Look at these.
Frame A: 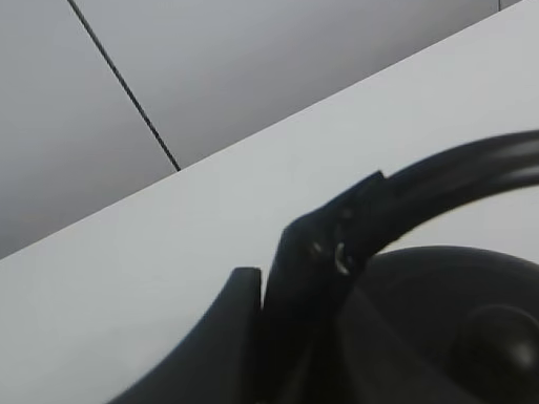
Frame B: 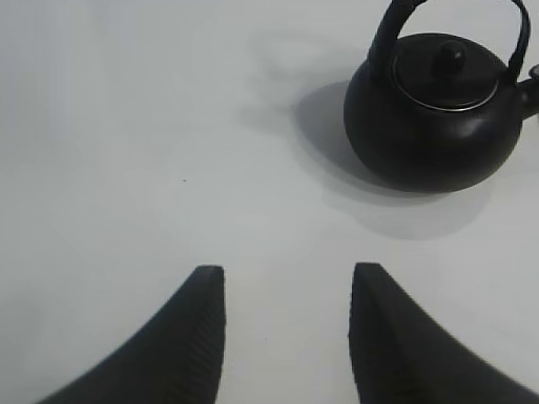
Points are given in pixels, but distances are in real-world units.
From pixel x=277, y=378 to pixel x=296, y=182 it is 5.7 in.
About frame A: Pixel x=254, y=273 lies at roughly 4.5 in from the camera.
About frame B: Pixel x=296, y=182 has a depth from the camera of 15.8 in.
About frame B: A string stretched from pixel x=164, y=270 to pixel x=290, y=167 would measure 4.9 in.
